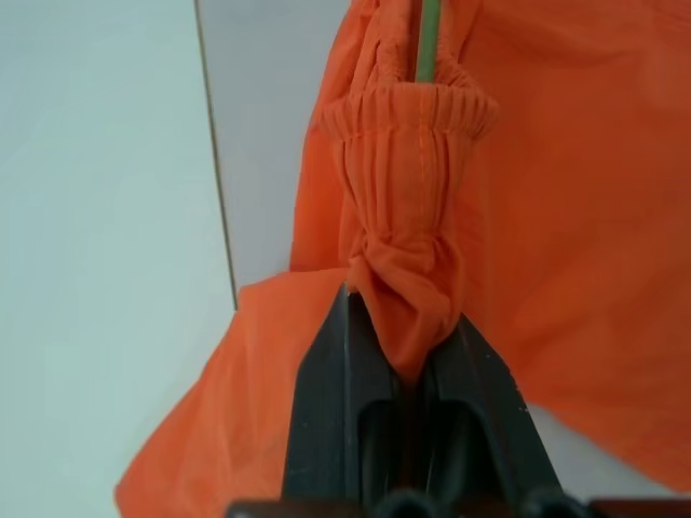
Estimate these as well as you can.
hey which is further back, the surface at <689, 244> or the surface at <434, 248>

surface at <689, 244>

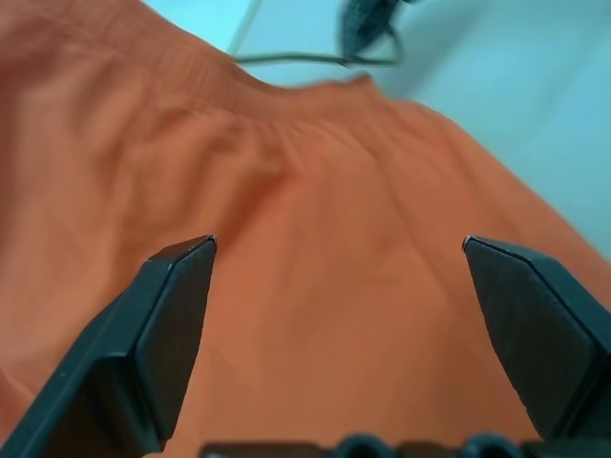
hey which is further back, the surface at <545, 127> or the surface at <191, 326>

surface at <545, 127>

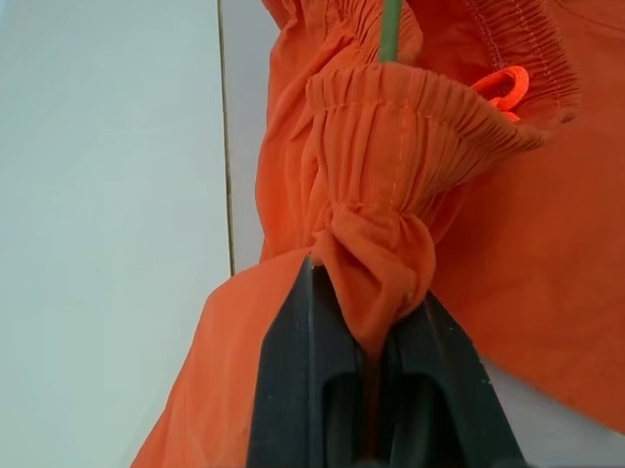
hey which is further back, the surface at <346, 73> or the surface at <549, 65>

surface at <549, 65>

